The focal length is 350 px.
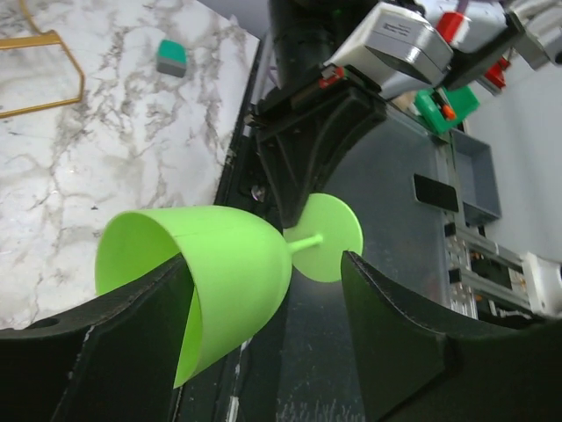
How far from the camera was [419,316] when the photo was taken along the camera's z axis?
78mm

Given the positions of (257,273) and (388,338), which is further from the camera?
(257,273)

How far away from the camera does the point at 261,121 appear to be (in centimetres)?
28.9

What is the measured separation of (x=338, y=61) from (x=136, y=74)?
390mm

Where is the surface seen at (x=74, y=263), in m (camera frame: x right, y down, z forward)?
(-0.235, 0.054, 0.383)

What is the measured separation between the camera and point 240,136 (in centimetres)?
57.2

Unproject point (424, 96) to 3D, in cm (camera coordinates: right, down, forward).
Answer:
(36.3, -30.7, 88.4)

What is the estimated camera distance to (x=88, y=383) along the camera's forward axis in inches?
2.62

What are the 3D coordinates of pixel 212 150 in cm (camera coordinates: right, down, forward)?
(-11.0, -10.0, 53.3)

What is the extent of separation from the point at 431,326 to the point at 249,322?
11.3cm

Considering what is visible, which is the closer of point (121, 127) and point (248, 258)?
point (248, 258)

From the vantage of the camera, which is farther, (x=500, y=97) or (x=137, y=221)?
(x=500, y=97)

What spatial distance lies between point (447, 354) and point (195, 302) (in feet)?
0.38

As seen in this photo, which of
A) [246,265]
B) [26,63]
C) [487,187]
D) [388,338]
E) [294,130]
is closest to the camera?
[388,338]

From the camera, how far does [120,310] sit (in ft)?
0.28

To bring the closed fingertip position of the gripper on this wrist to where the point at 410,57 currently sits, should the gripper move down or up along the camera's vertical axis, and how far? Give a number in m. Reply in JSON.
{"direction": "up", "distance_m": 0.112}

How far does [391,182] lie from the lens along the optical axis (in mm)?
741

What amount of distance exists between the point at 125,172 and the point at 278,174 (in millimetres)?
254

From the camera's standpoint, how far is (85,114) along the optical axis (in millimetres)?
449

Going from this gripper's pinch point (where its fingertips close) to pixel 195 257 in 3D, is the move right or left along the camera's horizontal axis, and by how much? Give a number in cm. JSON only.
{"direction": "left", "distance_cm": 3.0}

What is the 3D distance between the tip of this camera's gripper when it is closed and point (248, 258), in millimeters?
21

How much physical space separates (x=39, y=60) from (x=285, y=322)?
0.48 m

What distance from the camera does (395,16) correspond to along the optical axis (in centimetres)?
21.0

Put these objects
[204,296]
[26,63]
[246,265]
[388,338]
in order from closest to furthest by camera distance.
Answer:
[388,338] → [204,296] → [246,265] → [26,63]

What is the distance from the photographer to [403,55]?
0.20 metres

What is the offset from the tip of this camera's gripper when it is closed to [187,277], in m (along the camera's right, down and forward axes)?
(-0.031, 0.005, -0.014)
